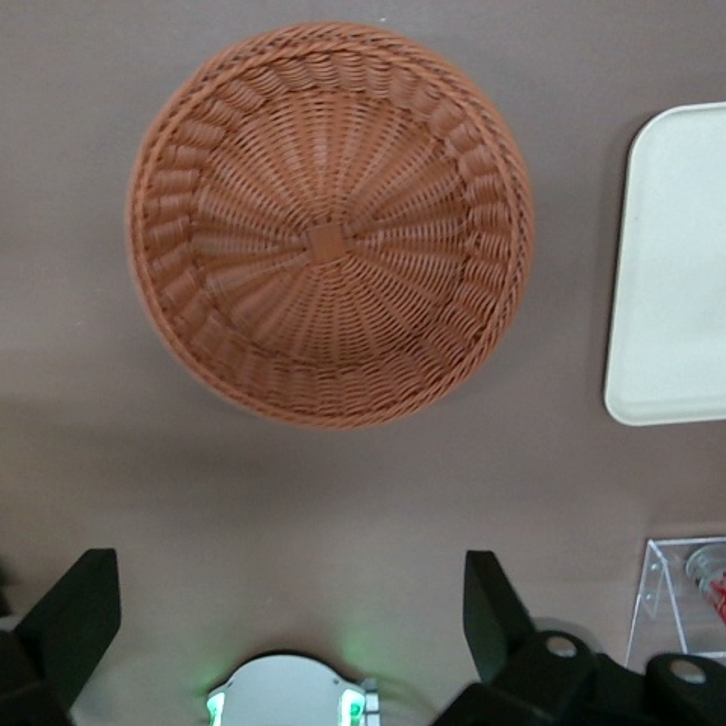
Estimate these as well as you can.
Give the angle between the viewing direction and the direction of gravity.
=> 24°
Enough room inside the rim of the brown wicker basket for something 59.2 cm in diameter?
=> No
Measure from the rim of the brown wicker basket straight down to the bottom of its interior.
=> 4.6 cm
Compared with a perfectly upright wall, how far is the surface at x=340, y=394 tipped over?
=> 33°
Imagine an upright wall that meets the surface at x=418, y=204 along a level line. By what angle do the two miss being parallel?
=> 86°
